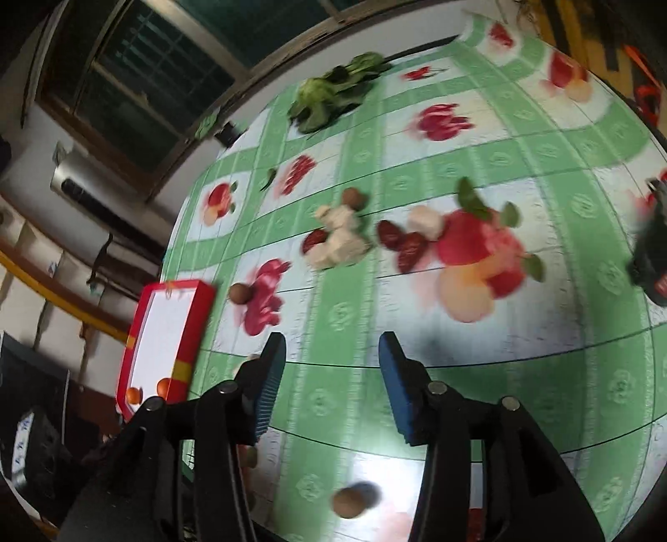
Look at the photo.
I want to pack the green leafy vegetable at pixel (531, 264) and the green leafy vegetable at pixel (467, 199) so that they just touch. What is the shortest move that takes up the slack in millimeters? 42
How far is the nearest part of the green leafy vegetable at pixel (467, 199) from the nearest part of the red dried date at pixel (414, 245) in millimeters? 41
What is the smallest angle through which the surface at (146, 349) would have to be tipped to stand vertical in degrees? 85
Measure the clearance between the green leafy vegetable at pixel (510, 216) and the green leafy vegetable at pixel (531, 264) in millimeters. 26
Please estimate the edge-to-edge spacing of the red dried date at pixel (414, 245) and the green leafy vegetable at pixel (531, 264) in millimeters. 71
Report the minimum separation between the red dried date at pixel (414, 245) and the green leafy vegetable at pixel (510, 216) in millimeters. 59
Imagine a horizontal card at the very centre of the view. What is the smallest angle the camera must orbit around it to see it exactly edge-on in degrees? 45
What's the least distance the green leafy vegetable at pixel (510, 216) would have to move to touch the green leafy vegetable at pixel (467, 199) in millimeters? 9
